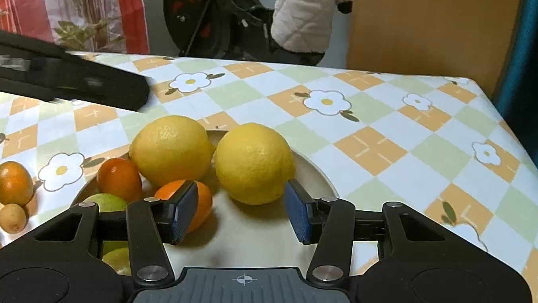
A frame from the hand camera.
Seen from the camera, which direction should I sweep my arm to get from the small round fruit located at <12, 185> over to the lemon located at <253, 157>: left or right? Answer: Right.
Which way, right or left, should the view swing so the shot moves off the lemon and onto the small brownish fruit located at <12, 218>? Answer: Left.
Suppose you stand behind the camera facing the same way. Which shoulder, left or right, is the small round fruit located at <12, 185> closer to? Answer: Left.
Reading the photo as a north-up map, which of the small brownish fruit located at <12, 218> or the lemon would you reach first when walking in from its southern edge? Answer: The small brownish fruit.
